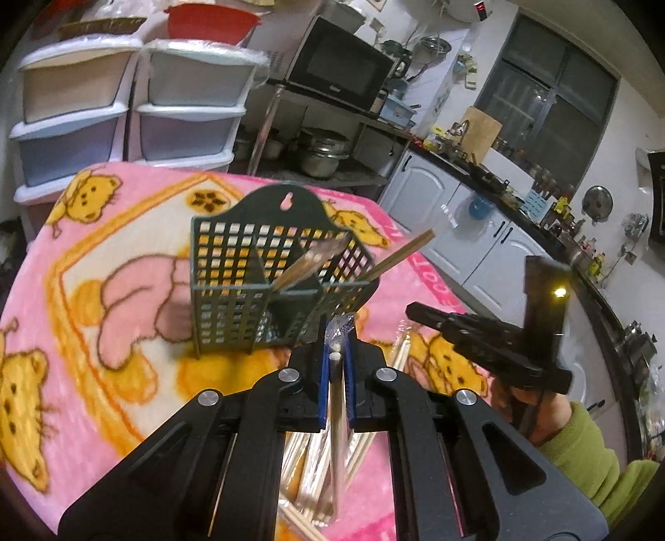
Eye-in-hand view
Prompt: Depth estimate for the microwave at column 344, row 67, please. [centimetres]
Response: 69 cm.

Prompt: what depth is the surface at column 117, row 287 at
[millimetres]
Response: 228 mm.

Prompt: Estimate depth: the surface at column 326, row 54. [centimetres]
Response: 62 cm.

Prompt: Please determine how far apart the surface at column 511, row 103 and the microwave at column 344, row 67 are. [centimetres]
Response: 190 cm.

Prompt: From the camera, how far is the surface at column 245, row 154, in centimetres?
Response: 94 cm.

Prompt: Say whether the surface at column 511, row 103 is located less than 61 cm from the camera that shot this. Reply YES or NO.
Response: NO.

